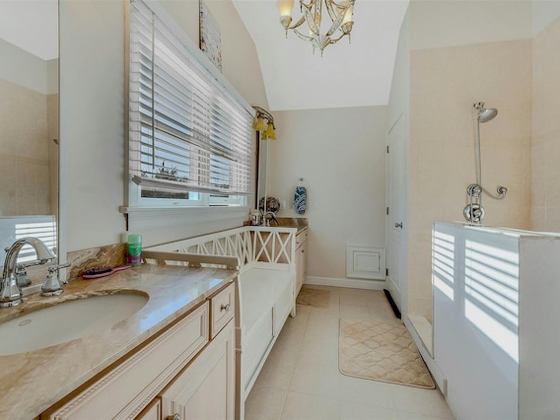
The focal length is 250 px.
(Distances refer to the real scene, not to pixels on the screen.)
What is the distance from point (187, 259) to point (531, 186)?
286 cm

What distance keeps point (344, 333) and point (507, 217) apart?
179 centimetres

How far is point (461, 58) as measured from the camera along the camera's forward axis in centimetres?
227

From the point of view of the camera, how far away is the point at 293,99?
3.49 meters

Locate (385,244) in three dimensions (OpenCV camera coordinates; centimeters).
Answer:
(142, 45, 337)

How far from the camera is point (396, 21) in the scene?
2.62 m

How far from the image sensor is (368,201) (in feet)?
11.2

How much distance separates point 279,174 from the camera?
3.68 metres

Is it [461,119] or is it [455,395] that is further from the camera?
[461,119]

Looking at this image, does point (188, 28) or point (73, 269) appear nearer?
point (73, 269)

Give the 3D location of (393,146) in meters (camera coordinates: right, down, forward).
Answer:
(1.33, -0.74, 2.95)

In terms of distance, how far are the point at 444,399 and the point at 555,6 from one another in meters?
2.98

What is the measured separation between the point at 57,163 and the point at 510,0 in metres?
3.49

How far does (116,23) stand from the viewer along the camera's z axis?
1.20 metres

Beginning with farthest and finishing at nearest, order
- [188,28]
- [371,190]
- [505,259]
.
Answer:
[371,190] → [188,28] → [505,259]

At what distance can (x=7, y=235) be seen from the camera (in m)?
0.82

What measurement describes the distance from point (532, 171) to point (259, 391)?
9.25 feet

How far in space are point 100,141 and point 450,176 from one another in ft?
8.63

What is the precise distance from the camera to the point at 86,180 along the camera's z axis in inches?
42.4

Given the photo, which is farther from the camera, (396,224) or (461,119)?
(396,224)

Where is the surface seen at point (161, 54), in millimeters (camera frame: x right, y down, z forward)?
(-675, -883, 1439)

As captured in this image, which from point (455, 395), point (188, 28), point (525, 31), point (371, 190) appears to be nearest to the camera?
point (455, 395)

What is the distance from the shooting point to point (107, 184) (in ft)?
3.86
